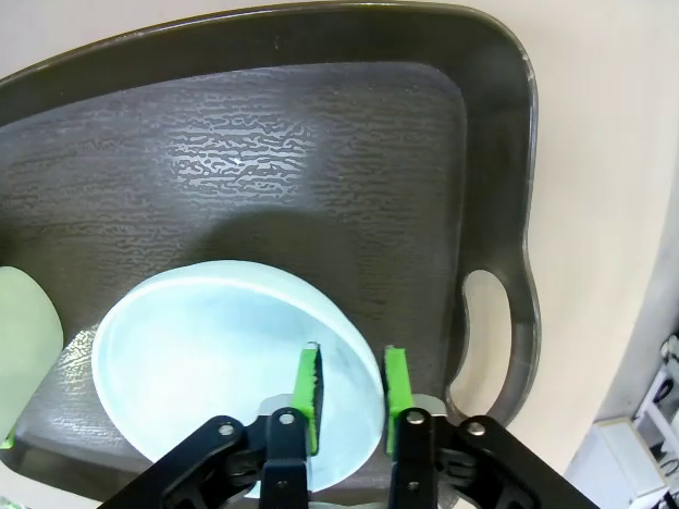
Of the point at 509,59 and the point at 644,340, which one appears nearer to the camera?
the point at 509,59

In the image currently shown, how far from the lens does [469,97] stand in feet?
0.457

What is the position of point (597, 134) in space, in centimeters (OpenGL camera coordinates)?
(11.8, 5.6, -14.8)

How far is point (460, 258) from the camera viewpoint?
0.169 metres

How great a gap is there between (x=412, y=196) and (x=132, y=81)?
0.124m

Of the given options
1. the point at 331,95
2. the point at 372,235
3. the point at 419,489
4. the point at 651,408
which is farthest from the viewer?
the point at 651,408

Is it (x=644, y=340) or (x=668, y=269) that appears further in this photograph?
(x=644, y=340)

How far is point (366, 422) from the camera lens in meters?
0.140

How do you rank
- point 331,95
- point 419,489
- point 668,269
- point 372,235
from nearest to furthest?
point 419,489
point 331,95
point 372,235
point 668,269

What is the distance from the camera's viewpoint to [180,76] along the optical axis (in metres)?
0.135

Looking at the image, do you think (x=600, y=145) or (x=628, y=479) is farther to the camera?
(x=628, y=479)

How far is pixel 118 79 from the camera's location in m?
0.129

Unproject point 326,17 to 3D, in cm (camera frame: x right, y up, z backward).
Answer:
(-0.4, 7.7, -11.2)

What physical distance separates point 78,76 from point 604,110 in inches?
8.79

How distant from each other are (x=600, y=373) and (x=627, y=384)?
5.823 ft

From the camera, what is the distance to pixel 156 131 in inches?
5.67

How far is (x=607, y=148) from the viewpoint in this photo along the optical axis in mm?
150

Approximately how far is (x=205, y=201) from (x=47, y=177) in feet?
0.281

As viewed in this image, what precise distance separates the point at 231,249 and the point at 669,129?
0.741 feet

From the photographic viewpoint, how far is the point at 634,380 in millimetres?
1417

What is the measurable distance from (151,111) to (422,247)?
0.127m

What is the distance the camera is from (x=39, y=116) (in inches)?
5.42

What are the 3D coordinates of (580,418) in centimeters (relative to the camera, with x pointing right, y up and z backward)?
(16.8, -11.3, -22.3)
